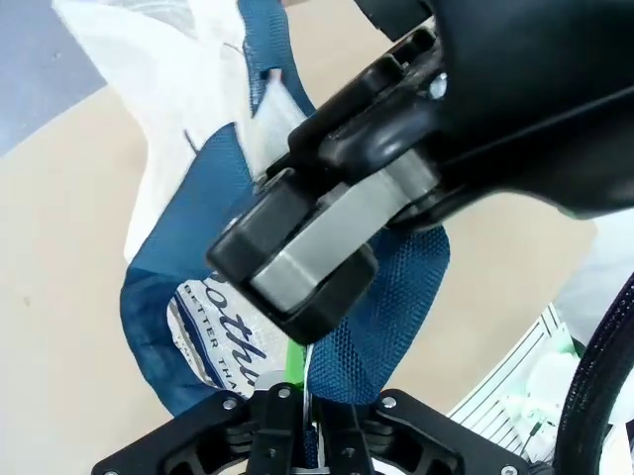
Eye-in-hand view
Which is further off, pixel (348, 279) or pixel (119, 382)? pixel (119, 382)
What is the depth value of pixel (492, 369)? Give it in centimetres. 43.8 cm
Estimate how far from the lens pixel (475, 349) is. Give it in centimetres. 43.7 cm
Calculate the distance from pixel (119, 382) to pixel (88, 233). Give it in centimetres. 17.1 cm
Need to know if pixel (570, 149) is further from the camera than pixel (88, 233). no
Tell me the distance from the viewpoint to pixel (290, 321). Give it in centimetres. 7.2 cm
